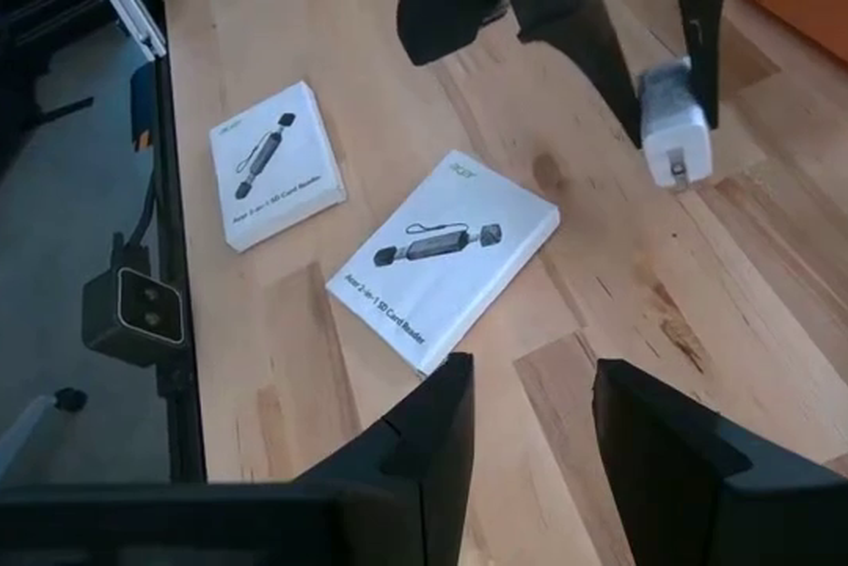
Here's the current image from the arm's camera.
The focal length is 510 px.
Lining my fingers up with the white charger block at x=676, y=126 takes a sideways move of 6.7 cm right.
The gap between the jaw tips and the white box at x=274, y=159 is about 31.7 cm.
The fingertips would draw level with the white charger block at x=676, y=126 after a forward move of 13.0 cm.
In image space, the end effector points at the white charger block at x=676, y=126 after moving up.
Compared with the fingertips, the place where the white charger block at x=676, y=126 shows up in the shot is higher.
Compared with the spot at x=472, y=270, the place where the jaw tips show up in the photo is lower.
